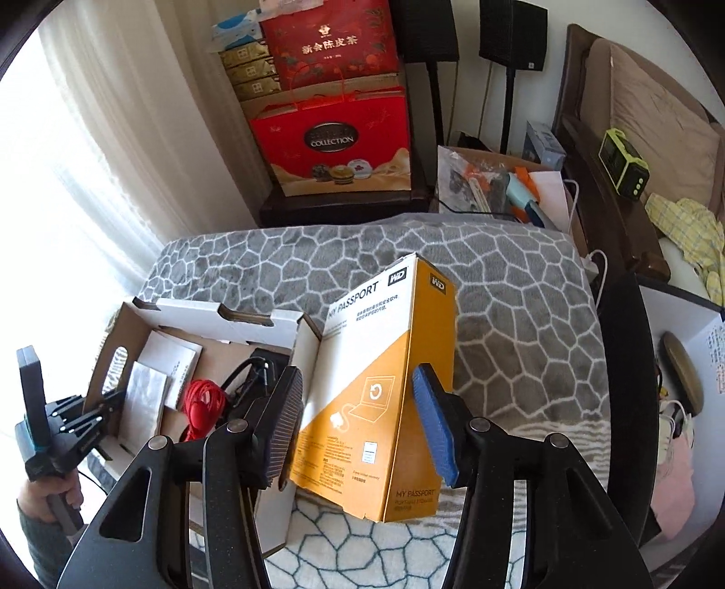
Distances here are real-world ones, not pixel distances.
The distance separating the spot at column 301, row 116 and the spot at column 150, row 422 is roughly 58 cm.
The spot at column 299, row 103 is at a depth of 48 cm.
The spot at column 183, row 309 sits 22 cm from the camera.
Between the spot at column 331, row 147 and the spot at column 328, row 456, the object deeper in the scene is the spot at column 331, row 147.
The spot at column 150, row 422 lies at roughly 22 cm from the camera.
